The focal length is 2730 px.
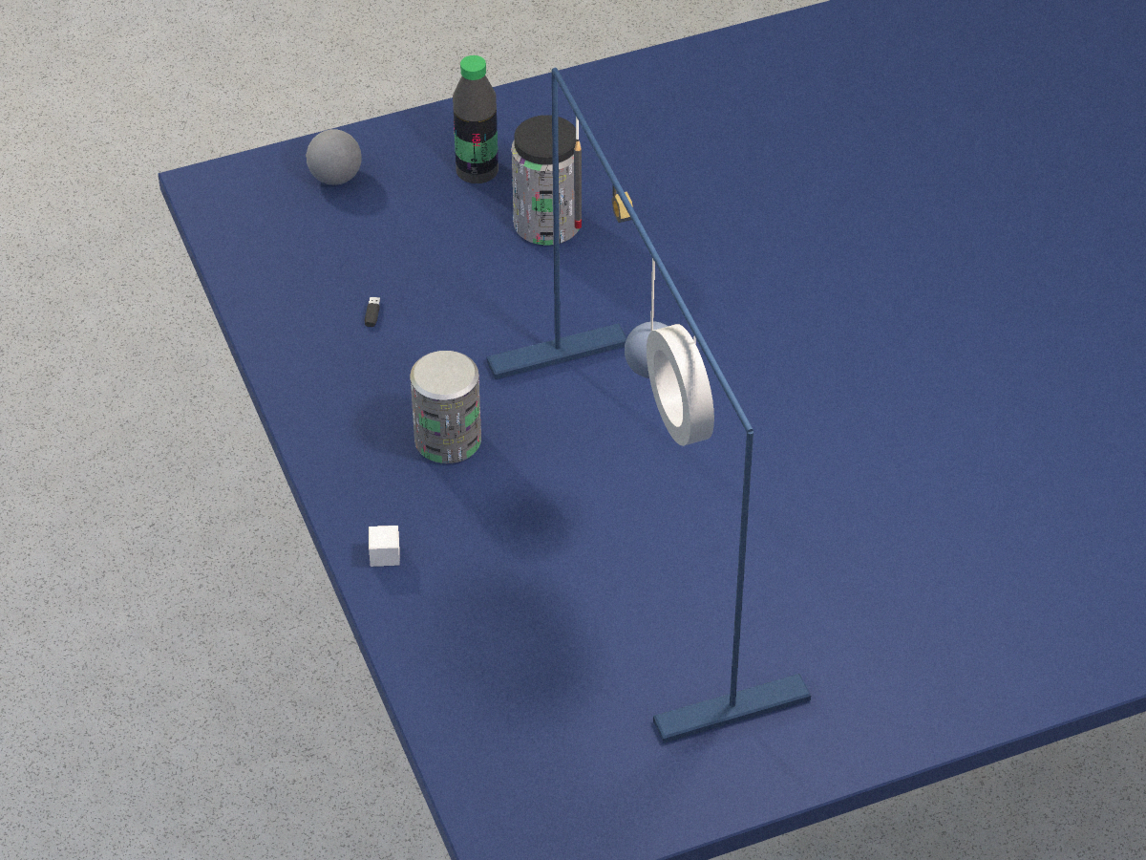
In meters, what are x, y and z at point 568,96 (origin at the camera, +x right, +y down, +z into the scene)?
(-0.004, -0.338, 2.774)

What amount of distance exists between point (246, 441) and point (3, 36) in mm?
1096

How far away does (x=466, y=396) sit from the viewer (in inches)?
115.37

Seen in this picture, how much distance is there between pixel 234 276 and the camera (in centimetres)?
320.4

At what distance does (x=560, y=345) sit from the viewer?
3.102 m

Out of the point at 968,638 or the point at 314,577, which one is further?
the point at 314,577

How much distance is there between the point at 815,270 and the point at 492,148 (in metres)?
0.417

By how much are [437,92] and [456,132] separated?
57.66 inches

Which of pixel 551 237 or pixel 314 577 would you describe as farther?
pixel 314 577

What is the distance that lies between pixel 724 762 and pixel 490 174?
90.1 centimetres

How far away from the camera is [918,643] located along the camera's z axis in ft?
9.282

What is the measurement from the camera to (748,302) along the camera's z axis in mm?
3171

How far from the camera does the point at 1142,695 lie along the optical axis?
278.3 centimetres

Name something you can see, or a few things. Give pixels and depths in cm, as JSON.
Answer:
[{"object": "bottle", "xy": [475, 123], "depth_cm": 324.2}, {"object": "USB stick", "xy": [372, 311], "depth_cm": 315.0}]

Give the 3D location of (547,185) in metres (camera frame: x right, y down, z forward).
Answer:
(-0.029, -0.282, 3.161)

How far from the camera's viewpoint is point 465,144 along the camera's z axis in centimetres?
327.0

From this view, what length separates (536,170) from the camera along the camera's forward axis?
3.145 m

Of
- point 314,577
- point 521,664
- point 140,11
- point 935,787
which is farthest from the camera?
point 140,11
